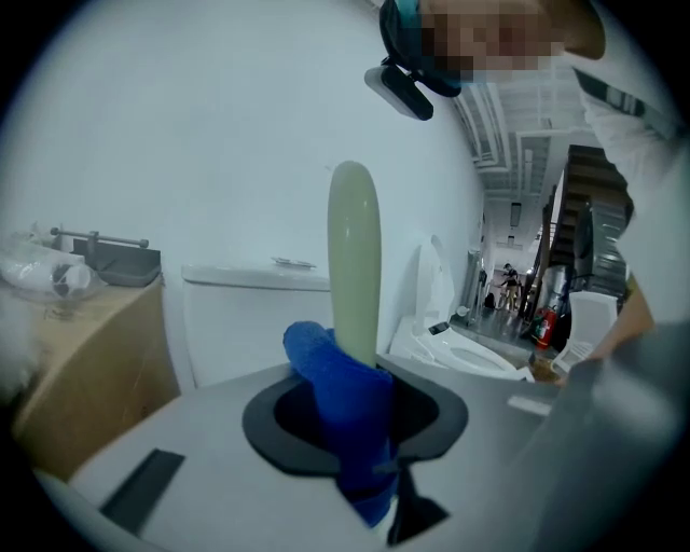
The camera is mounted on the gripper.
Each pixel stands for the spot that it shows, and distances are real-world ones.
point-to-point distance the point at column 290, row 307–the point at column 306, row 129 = 562 mm
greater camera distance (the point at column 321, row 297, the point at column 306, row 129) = the point at column 306, row 129
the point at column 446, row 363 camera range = 651 mm
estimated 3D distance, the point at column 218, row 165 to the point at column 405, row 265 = 916 mm
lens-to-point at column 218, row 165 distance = 310 mm
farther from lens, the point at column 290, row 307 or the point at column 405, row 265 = the point at column 405, row 265
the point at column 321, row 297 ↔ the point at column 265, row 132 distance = 501 mm
